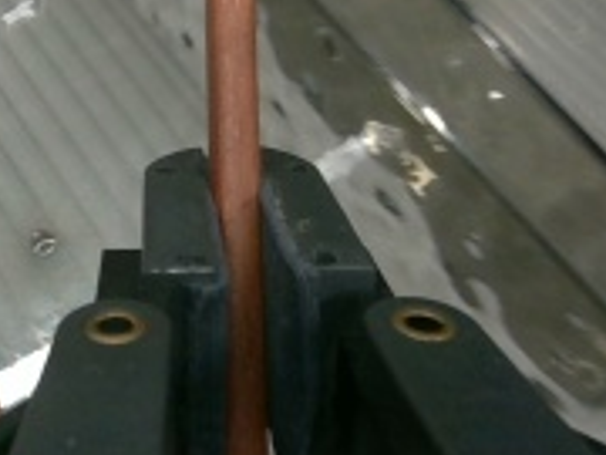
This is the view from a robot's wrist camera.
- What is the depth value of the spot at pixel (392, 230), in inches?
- 8.0 inches
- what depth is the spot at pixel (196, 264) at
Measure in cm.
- 8.0 centimeters
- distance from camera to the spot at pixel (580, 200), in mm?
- 189 millimeters
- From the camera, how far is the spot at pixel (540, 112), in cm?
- 18.4 centimeters
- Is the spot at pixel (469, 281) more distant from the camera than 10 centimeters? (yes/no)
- yes
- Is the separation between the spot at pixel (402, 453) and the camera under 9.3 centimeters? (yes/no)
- yes
